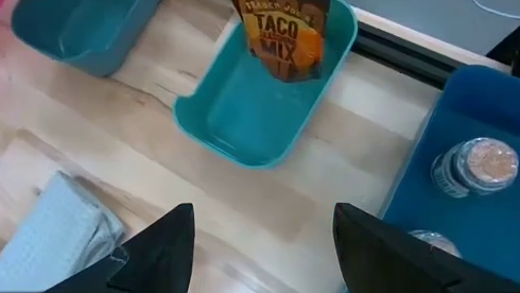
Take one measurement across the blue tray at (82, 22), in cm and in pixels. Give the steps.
True span: about 12.8 cm
Edge pixels: (12, 24), (145, 24)
Apparent span = 145 - 12 = 133 px
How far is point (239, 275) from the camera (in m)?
0.31
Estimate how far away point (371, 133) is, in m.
0.31
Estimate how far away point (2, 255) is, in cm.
33.4
